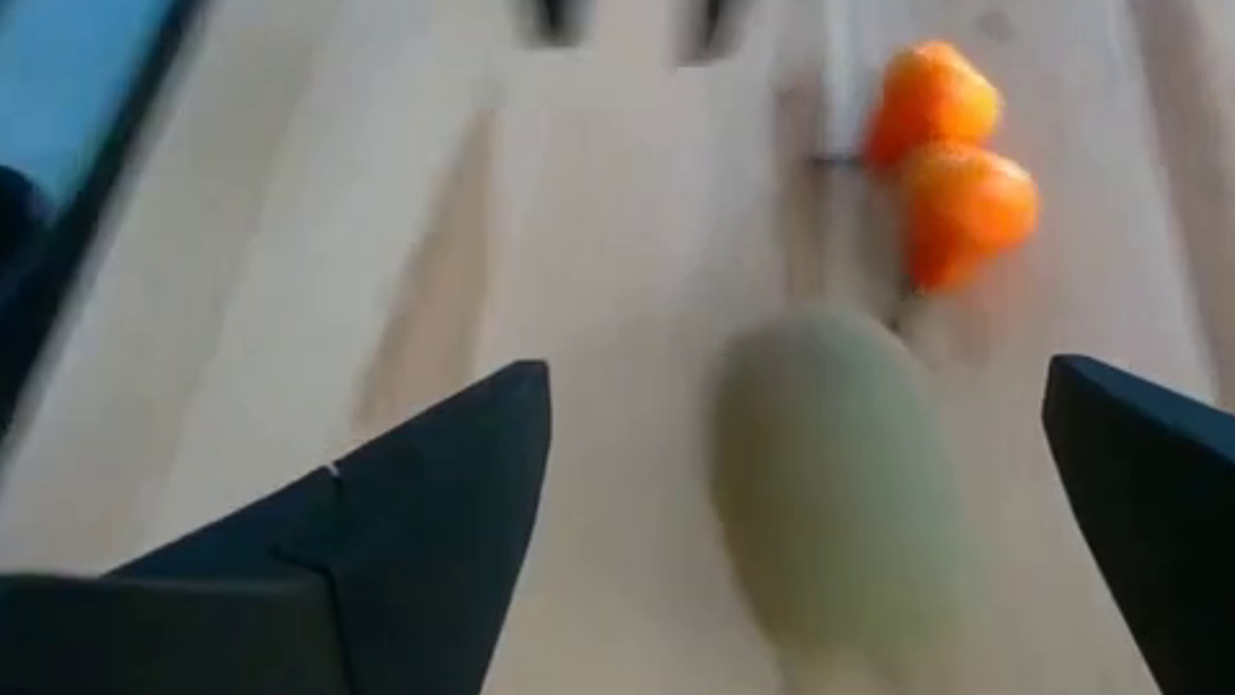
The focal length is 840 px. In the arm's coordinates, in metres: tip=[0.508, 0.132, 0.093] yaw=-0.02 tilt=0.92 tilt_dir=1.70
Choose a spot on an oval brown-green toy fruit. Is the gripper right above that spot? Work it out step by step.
Oval brown-green toy fruit: at (846, 474)
Spot straight below the gripper: (862, 538)
Offset right in the picture: about -0.003 m
Offset up in the picture: about 0.014 m
Picture right, in the arm's axes = (cos(yaw), sin(yaw)) = (cos(-0.02), sin(-0.02)) = (1.000, -0.020)
Picture up, in the arm's axes = (-sin(yaw), cos(yaw)) = (0.020, 1.000)
Move = offset right * picture right + offset up * picture up = -0.003 * (1.000, -0.020) + 0.014 * (0.020, 1.000) = (-0.003, 0.014) m
New position = tip + move = (0.508, 0.132) + (-0.003, 0.014) = (0.505, 0.146) m
Length of the move = sqrt((-0.003)^2 + 0.014^2) = 0.014 m
Lined up (within 0.02 m)? 0.014 < 0.02, so yes
